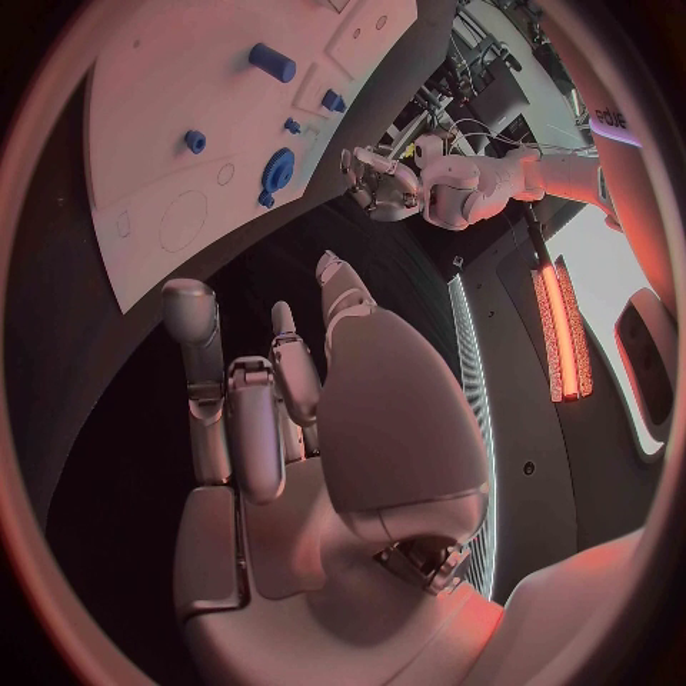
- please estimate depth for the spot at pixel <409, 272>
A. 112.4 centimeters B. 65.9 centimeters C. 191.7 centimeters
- C. 191.7 centimeters
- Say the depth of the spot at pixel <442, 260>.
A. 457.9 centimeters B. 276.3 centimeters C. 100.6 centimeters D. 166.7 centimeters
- B. 276.3 centimeters
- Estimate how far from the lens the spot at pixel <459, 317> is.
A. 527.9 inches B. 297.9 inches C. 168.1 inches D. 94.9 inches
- D. 94.9 inches
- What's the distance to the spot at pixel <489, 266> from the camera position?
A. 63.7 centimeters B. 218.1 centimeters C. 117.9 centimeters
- B. 218.1 centimeters
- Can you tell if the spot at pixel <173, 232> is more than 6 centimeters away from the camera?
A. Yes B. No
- A. Yes
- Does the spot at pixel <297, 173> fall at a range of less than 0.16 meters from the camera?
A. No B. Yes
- A. No
